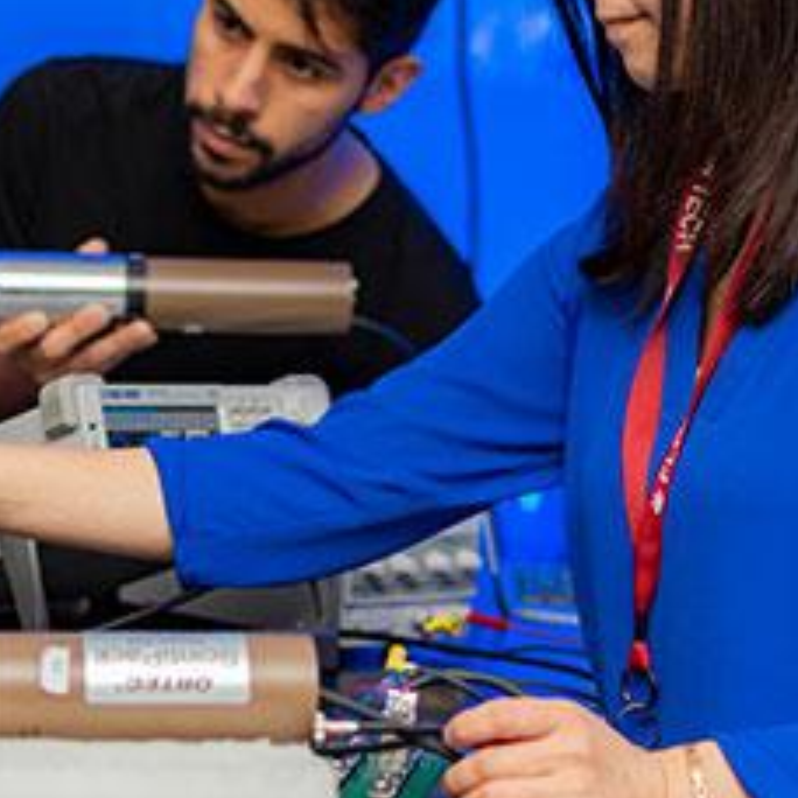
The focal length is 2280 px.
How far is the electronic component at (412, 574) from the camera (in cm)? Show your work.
Opposite edges: (338, 622), (485, 557)
Physical size ≈ 16.5 cm
Size in the image = √((485 − 338)² + (622 − 557)²) = 161 px
Distance from the camera = focal length × physical size ÷ size in the image = 2280 × 16.5 ÷ 161 = 233.7 cm
